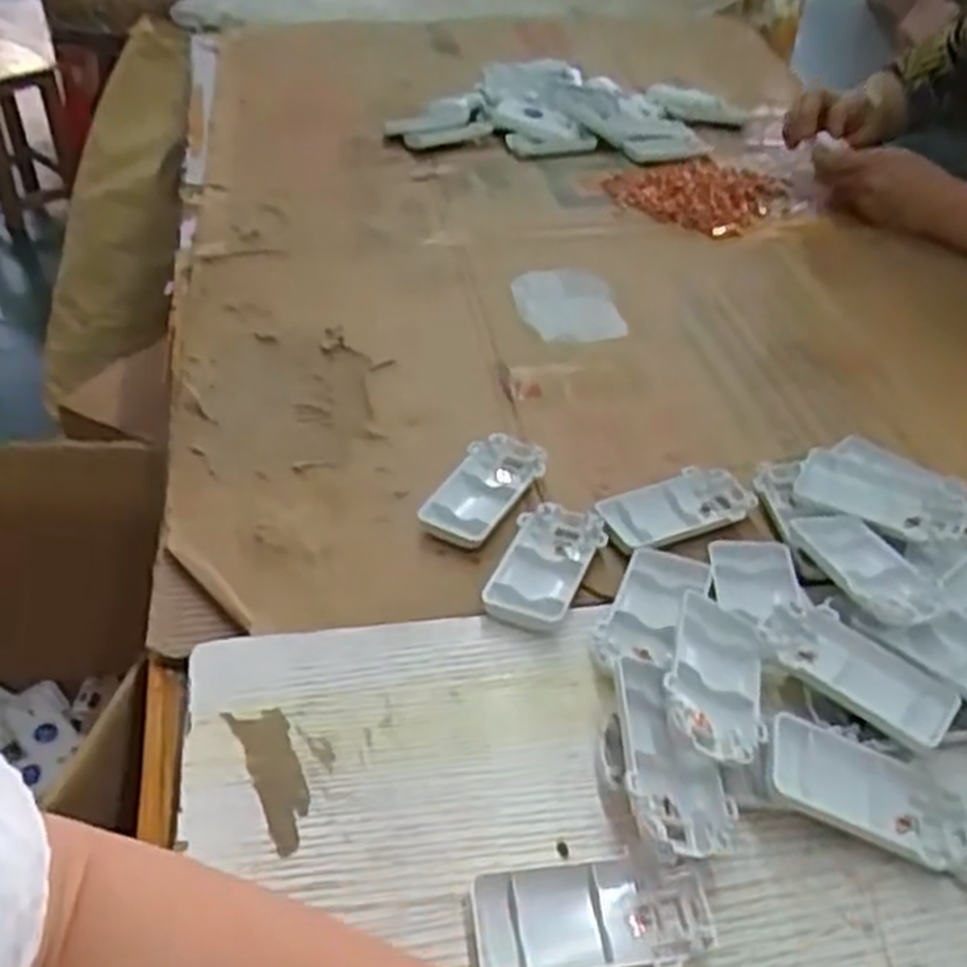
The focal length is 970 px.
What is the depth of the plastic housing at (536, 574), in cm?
54.6
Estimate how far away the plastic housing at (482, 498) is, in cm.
59.5
